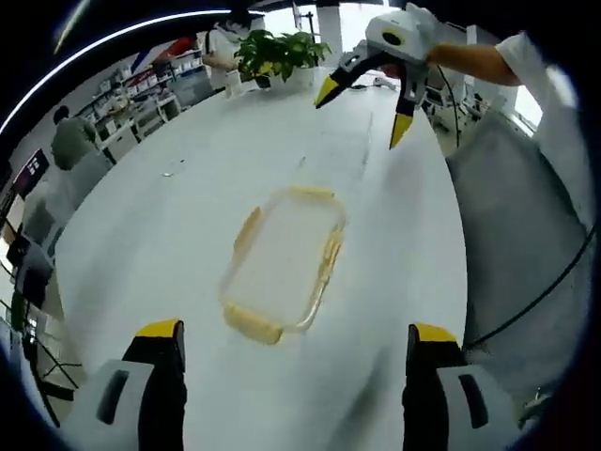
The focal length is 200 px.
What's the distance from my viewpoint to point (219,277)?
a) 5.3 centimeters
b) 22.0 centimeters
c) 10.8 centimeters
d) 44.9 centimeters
b
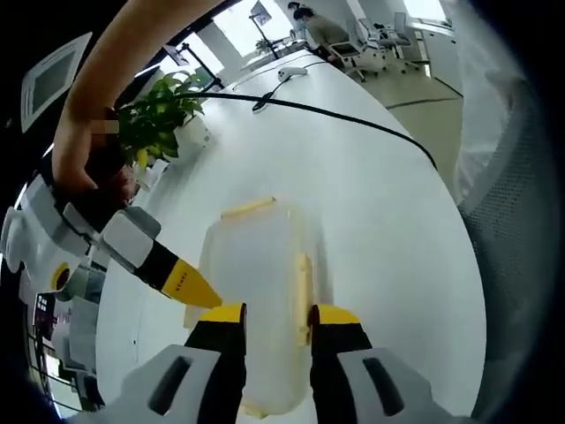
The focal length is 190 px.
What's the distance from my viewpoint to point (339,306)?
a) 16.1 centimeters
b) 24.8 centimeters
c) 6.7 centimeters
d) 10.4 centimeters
a
